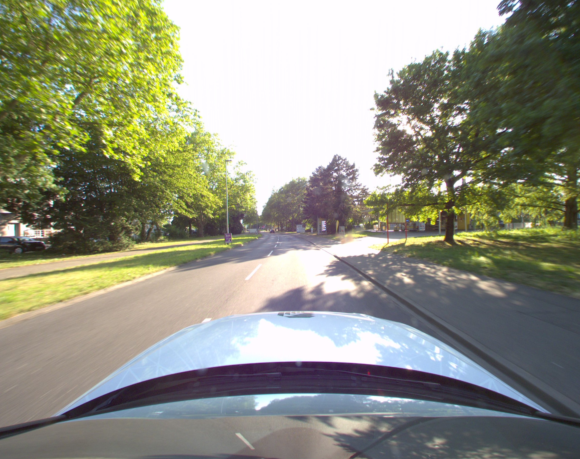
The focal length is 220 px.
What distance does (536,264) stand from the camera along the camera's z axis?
20.6ft

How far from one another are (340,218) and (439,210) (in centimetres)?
2096

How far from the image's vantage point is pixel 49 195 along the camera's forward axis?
1744 centimetres

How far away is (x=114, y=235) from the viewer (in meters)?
19.8

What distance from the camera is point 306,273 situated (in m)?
7.56

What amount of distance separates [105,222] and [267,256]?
49.3ft

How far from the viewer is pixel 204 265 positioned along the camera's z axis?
10.1m

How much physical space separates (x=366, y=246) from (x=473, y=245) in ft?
20.4

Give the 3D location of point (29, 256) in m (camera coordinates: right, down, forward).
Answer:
(-17.34, 1.79, 14.98)

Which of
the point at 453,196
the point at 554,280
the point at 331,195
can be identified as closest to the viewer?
the point at 554,280

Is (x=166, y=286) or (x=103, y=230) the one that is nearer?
(x=166, y=286)

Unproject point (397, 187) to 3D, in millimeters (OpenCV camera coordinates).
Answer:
(7164, -2752, 14682)

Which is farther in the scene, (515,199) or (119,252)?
(515,199)

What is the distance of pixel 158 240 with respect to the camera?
32931mm

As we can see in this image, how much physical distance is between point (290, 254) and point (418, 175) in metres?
8.74

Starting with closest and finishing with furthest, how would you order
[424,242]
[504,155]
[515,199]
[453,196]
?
[504,155] → [453,196] → [424,242] → [515,199]

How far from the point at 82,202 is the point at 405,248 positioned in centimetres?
2622

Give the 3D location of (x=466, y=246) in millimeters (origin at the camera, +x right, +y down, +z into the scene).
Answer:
(9012, 856, 11205)

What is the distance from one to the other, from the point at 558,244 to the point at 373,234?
22.4m

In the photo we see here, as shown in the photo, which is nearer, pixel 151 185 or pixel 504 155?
pixel 504 155

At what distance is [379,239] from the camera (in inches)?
981

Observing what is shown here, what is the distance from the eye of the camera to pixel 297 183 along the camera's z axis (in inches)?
2913

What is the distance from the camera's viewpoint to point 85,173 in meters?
17.7
